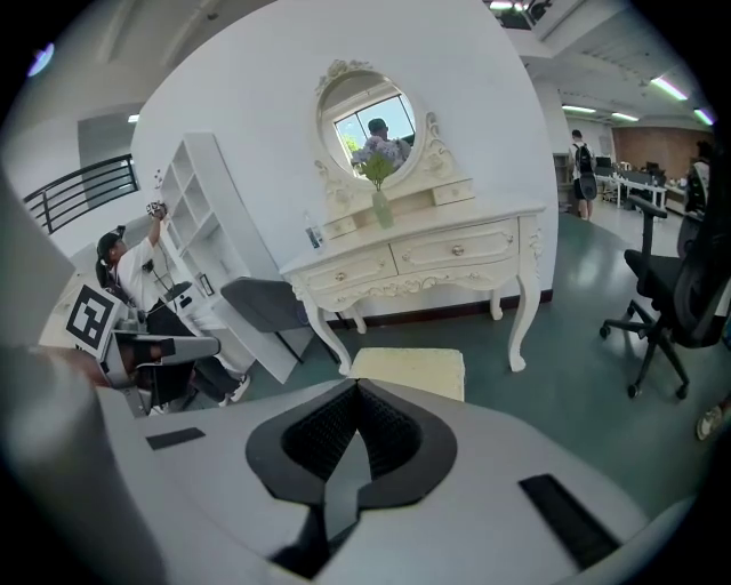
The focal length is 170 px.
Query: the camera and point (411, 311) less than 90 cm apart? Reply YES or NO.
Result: NO
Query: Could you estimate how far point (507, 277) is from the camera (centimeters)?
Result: Estimated at 46.0 cm.
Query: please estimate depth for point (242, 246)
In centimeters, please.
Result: Approximately 100.6 cm.
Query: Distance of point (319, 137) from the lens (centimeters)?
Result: It's roughly 67.8 cm from the lens.
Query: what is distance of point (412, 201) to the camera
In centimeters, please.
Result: 71.1 cm from the camera.
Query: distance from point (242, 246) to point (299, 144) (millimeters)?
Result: Straight line: 736 mm.
